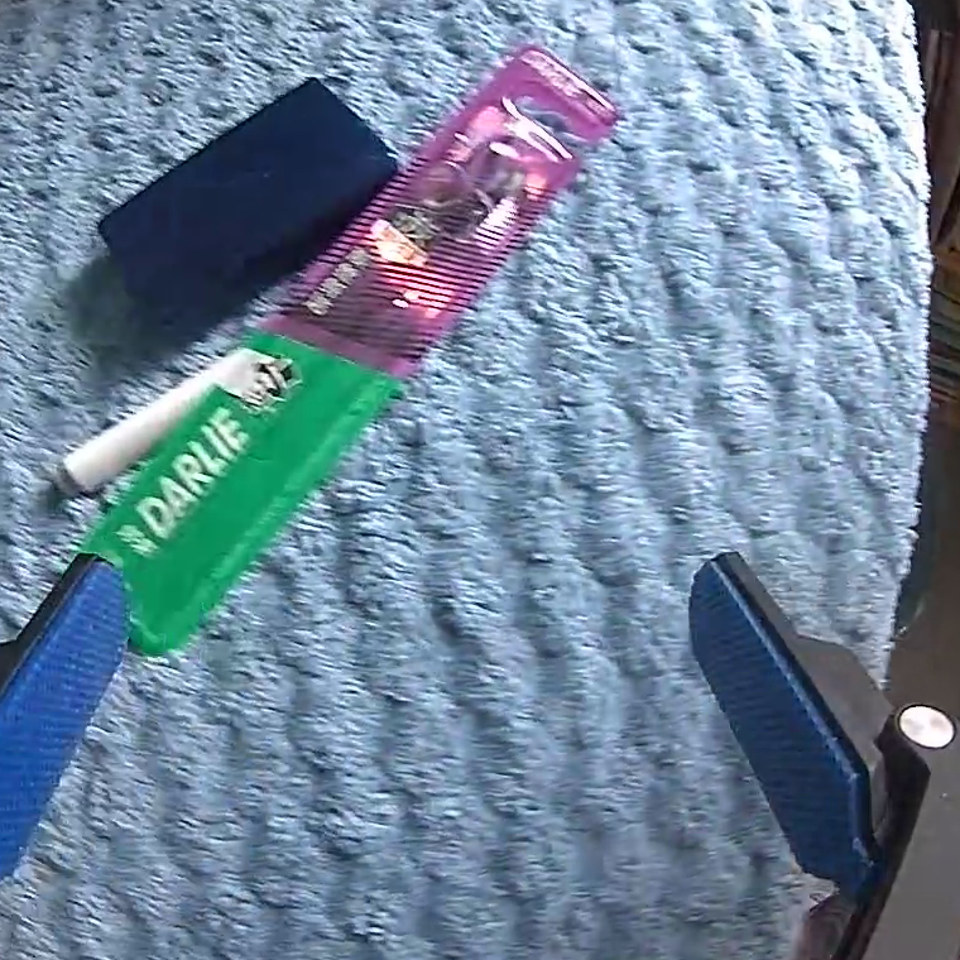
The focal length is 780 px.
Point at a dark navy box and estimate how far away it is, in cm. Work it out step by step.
Pixel: (241, 201)
Opposite edges: (126, 296), (369, 125)
Size in pixels = sqrt((369 - 126)**2 + (296 - 125)**2) = 297 px
Real size ~ 9.4 cm
Depth = focal length * real size / size in pixels = 780 * 9.4 / 297 = 24.7 cm
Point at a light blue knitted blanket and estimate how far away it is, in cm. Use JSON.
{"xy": [470, 820], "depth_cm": 19.4}
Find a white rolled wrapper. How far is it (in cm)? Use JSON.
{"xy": [166, 427], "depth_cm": 22.5}
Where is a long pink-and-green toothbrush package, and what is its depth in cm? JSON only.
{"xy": [354, 327], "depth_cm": 22.7}
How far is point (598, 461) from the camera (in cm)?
22.5
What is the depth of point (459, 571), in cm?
21.8
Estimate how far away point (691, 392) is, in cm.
23.0
